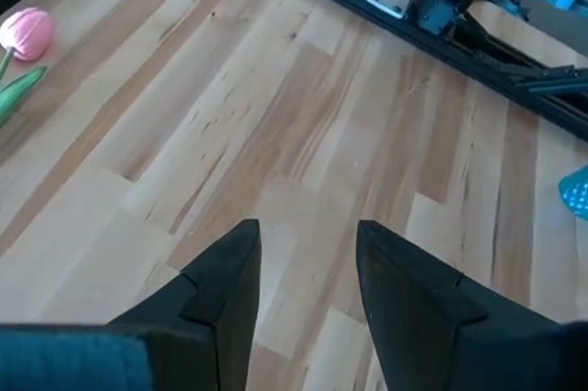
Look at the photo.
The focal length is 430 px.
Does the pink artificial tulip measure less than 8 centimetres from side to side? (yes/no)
Yes
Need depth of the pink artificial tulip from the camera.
34.1 centimetres
